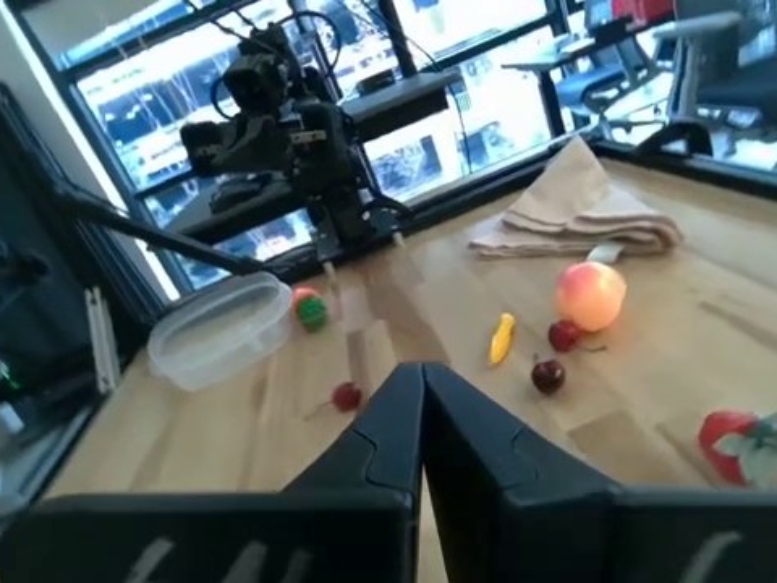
If this image is rotated 90 degrees counterclockwise, would the berry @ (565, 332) end up below or above the gripper? Answer in JSON. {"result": "above"}
Starting at the strawberry @ (748, 442) and applying the offset to the berry twice, on which side of the berry do you land, left or right? Answer in JSON. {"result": "left"}
First claim: the yellow pepper @ (504, 332) is closer to the camera than the strawberry @ (748, 442). Second claim: the strawberry @ (748, 442) is closer to the camera than the yellow pepper @ (504, 332). Which should be accepted, the second claim or the first claim? Answer in JSON. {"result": "the second claim"}
Is 'go left' good advice for getting the gripper to the yellow pepper @ (504, 332), judging by the camera view? Answer in JSON. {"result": "no"}
Imagine arms parked at each side of the frame. Which arm, left or right, would need to stretch less to reach the strawberry @ (748, 442)? Answer in JSON. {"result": "right"}
If the rule is 'grab the strawberry @ (748, 442) unless it is farther from the camera than the berry', should the strawberry @ (748, 442) be grabbed? Answer in JSON. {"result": "yes"}
